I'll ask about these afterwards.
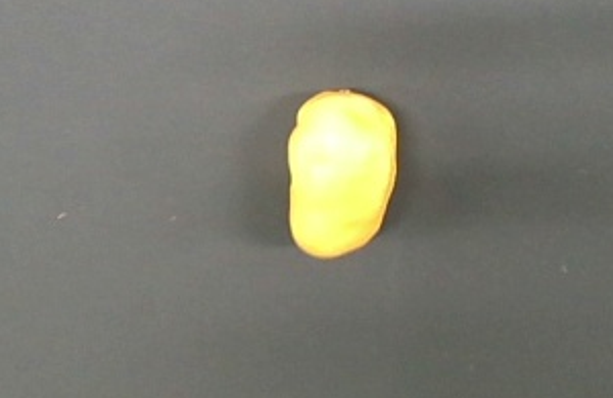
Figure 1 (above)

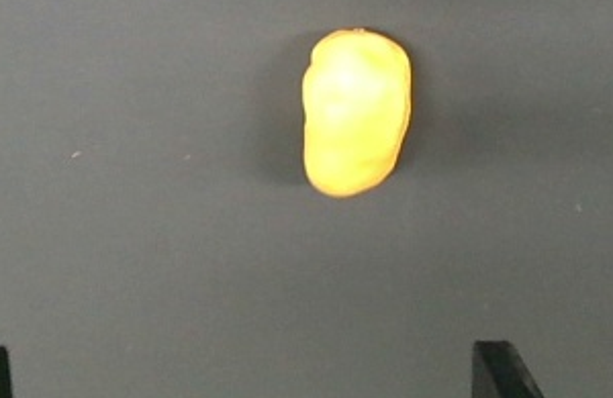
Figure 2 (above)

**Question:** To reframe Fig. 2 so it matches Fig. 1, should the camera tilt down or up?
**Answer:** Up.

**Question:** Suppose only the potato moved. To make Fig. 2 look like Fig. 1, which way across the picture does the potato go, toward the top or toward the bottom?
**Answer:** Toward the bottom.

